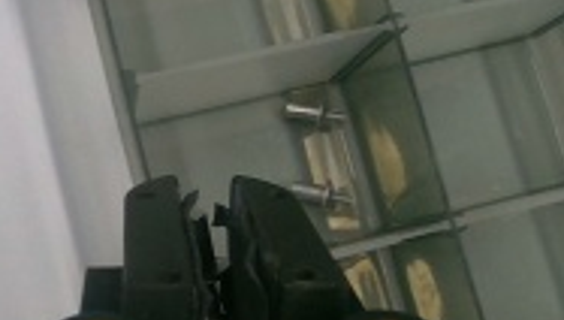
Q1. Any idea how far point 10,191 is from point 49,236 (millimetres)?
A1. 17

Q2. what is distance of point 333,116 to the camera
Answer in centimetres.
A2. 19.4

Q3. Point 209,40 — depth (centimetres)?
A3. 19.4

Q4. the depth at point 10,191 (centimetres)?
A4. 17.2

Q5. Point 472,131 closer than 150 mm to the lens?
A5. No

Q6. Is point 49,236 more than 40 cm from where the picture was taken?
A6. No

